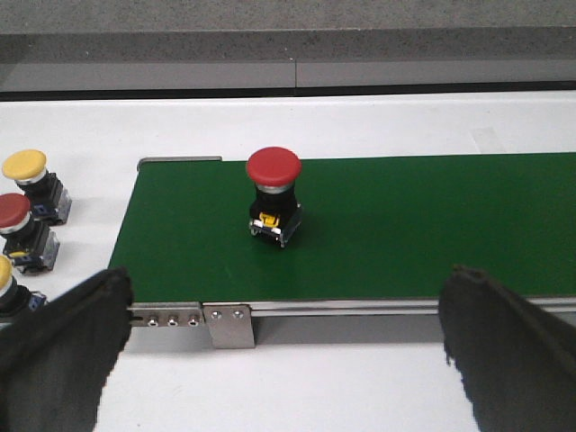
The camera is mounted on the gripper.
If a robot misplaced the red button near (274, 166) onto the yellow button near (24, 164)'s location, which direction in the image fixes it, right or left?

Right.

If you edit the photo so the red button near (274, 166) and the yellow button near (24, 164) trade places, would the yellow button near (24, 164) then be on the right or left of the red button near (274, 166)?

Right.

